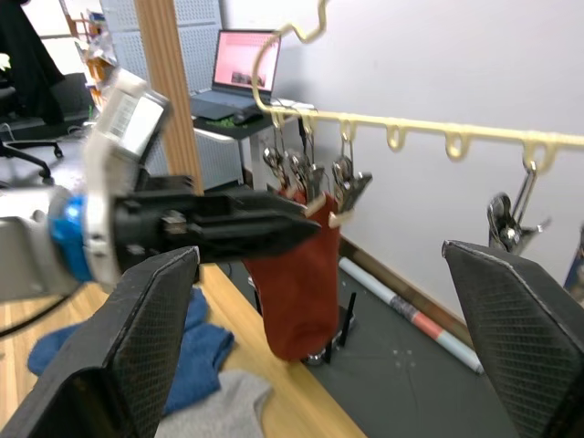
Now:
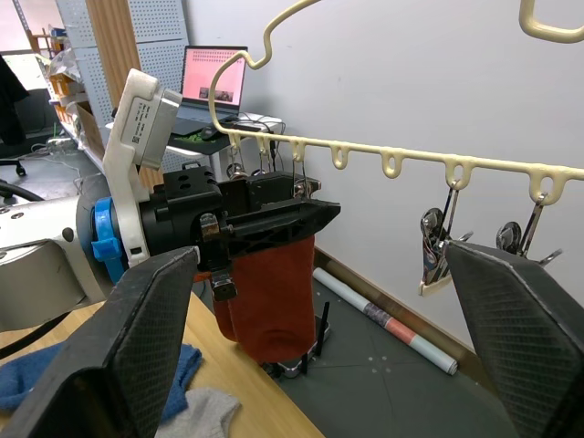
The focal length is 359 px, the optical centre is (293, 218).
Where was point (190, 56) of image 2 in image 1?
[223, 40]
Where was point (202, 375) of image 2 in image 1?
[234, 358]
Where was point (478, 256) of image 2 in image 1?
on the gripper
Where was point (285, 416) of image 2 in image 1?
[317, 404]
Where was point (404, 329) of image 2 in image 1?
[431, 324]
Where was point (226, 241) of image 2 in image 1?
moved
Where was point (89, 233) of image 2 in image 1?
moved
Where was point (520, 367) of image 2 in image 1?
on the gripper
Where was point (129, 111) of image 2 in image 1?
moved
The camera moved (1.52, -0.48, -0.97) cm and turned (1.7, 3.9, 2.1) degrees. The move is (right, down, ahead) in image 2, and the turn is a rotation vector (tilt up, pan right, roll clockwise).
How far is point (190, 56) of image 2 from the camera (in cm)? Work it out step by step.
Match in image 1: (223, 40)
Lens distortion: small
Corrected for the turn = (223, 40) rotated by (-1.7, -3.9, -2.1) degrees = (192, 53)
Disparity in y = 53 - 56 = -3 px, too small to triangulate
Depth by eye: about 137.5 cm
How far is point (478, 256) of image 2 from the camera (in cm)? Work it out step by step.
Match in image 1: it moves with the camera, so can't triangulate
Depth by eye: about 8.9 cm
